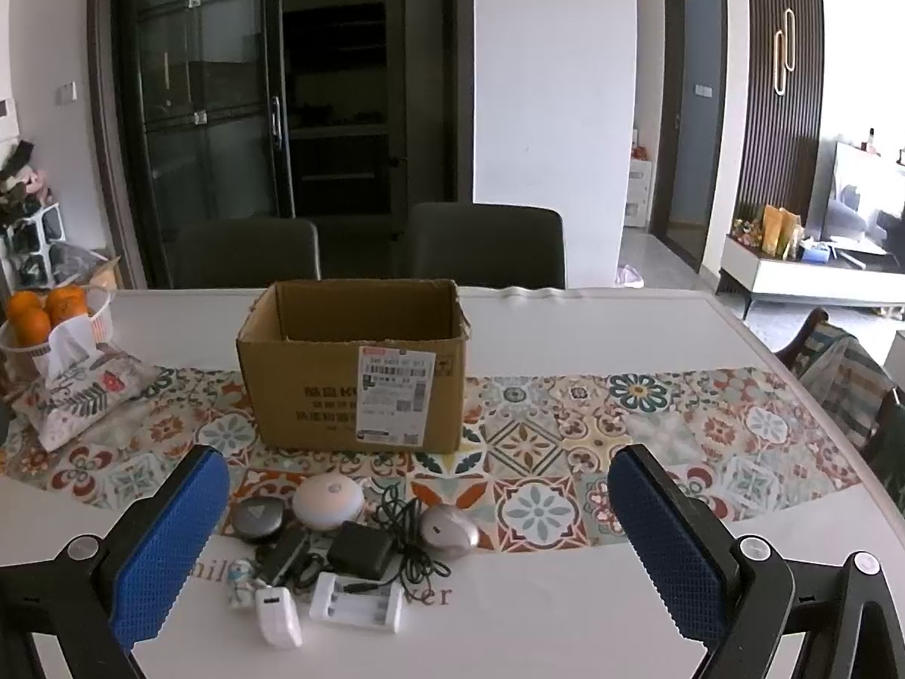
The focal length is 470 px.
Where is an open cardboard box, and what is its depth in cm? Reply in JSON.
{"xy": [352, 378], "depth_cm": 47.0}
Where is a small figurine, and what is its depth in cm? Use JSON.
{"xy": [241, 579], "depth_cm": 34.7}
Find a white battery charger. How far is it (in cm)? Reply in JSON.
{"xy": [356, 602], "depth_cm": 35.2}
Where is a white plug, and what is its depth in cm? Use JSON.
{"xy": [279, 617], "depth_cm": 29.9}
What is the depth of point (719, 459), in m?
0.478
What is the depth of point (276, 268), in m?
0.979
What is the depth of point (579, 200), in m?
1.676
